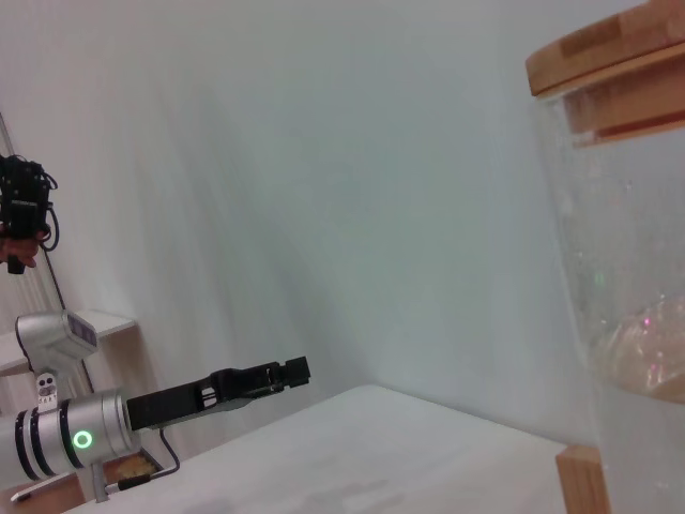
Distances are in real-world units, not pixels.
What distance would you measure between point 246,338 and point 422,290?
23.02 inches

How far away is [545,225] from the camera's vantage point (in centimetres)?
59.5

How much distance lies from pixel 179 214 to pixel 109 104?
0.395 meters

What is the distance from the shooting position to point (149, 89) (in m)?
1.327

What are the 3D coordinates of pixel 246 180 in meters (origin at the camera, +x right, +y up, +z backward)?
(-0.171, 0.130, -1.074)

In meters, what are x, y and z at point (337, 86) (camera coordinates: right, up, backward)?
(-0.015, 0.211, -0.794)

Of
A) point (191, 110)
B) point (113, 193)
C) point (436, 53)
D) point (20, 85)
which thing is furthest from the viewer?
point (20, 85)

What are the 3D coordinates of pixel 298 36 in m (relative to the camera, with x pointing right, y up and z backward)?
(-0.066, 0.284, -0.834)

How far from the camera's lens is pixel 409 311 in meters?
0.802

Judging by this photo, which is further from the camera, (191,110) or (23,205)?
(191,110)

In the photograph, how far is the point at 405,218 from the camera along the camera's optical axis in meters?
0.757

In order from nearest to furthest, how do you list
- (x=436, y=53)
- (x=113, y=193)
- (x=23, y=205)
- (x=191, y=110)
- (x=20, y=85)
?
(x=436, y=53) < (x=23, y=205) < (x=191, y=110) < (x=113, y=193) < (x=20, y=85)

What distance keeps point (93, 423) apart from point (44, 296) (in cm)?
292.8

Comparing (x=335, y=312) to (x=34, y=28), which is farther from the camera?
(x=34, y=28)

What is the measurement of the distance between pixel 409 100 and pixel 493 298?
0.229 metres

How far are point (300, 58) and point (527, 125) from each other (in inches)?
14.67

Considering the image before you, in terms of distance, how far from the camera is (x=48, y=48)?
1897mm

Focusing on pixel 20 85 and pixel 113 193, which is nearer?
pixel 113 193

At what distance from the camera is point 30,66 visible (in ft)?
7.089

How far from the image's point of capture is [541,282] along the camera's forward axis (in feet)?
2.026

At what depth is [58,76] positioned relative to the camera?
74.36 inches

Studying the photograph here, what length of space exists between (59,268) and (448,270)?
8.049 feet

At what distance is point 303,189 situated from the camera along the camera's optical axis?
930 millimetres
